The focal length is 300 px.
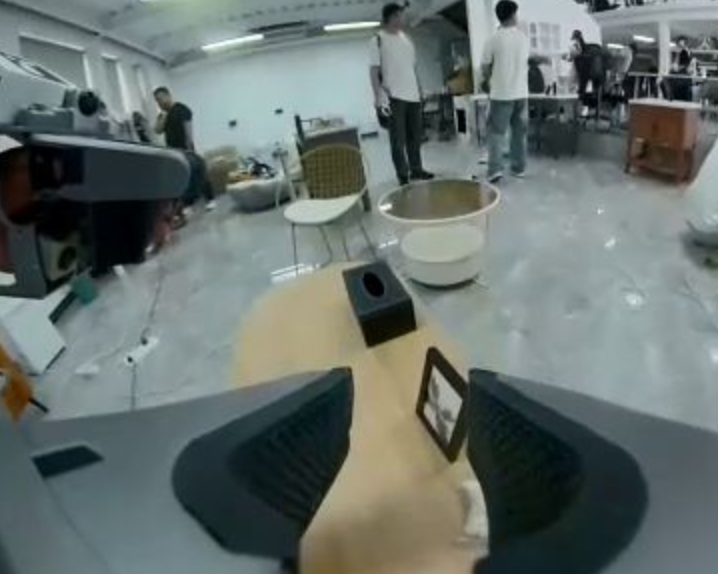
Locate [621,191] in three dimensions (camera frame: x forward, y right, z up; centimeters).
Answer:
(188.9, 226.0, 73.9)

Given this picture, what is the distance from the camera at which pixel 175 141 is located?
3084 millimetres

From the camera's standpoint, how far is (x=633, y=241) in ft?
4.505

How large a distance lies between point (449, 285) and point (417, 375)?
38.87 inches

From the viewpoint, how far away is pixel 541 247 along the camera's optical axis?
159.9 cm

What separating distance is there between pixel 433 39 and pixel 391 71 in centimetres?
368.0

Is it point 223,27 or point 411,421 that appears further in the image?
point 223,27

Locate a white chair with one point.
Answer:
(329,195)

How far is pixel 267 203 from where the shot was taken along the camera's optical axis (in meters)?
3.222

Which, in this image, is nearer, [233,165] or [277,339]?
[277,339]

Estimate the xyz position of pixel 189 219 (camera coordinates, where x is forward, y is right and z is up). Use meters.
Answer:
(3.489, -2.115, 0.748)

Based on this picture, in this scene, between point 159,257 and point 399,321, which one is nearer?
point 399,321

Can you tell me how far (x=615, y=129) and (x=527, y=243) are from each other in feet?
9.296

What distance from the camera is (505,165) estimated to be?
2.651 m

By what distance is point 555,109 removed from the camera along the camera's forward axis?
3.034m

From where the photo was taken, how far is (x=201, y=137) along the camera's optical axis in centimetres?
514.9

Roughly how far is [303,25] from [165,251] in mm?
4564

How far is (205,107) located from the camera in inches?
190.12
